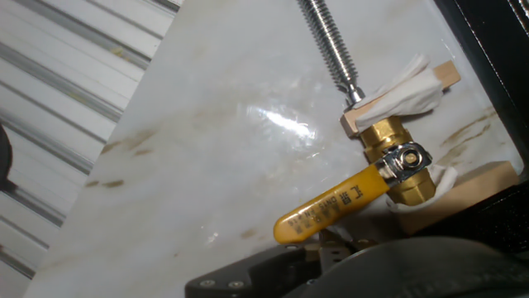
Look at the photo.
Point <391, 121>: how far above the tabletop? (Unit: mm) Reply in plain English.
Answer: Point <391, 121> is 27 mm above the tabletop.
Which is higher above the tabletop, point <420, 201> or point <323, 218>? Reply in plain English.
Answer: The one that's higher is point <323, 218>.
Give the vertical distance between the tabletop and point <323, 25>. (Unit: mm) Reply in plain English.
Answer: Relative to the tabletop, the height of point <323, 25> is 18 mm.
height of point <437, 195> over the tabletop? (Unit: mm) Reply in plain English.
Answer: Measured up from the tabletop, point <437, 195> is at 27 mm.
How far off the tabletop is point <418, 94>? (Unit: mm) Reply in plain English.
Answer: Measured up from the tabletop, point <418, 94> is at 32 mm.
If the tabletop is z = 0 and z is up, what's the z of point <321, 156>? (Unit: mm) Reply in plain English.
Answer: Point <321, 156> is 0 mm above the tabletop.
